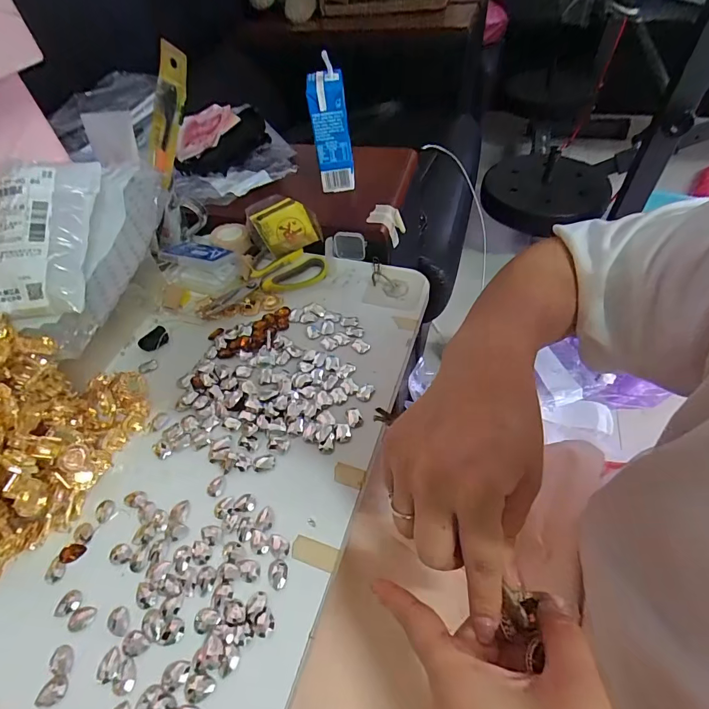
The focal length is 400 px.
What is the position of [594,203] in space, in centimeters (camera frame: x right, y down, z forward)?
(69.3, -43.6, 115.7)

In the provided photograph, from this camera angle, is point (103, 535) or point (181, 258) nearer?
point (103, 535)

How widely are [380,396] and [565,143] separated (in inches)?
61.52

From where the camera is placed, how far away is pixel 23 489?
261mm

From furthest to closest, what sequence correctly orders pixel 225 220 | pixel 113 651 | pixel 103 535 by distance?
1. pixel 225 220
2. pixel 103 535
3. pixel 113 651

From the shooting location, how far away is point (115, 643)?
25.1 cm

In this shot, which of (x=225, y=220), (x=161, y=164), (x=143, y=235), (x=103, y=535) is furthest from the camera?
(x=225, y=220)

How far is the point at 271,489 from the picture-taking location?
0.999ft

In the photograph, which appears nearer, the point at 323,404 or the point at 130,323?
the point at 323,404

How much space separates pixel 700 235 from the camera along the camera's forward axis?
0.24 metres

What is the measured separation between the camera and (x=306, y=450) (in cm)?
32.2

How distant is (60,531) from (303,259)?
1.103 ft

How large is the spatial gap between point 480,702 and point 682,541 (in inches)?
6.16

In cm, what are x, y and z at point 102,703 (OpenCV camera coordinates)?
(-14.6, 20.2, 23.2)

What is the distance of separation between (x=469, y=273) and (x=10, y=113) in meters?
1.08

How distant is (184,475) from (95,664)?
12.0 centimetres

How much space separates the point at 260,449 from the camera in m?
0.32

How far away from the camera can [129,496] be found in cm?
31.0

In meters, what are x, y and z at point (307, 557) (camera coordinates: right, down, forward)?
(-0.032, 0.139, 0.274)

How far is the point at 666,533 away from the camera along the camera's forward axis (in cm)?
23.8

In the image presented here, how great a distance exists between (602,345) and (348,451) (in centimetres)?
20.5

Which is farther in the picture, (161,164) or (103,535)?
(161,164)

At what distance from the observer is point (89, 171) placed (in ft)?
1.16
